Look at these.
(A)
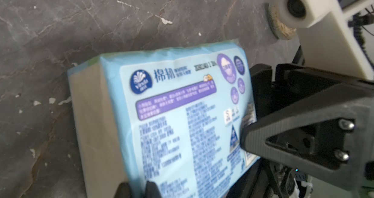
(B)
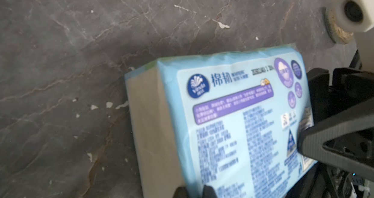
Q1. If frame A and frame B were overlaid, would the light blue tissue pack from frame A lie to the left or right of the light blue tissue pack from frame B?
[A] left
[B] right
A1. [A] left

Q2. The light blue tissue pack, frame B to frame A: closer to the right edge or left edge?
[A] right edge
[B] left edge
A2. [B] left edge

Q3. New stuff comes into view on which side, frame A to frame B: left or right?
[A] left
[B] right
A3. [A] left

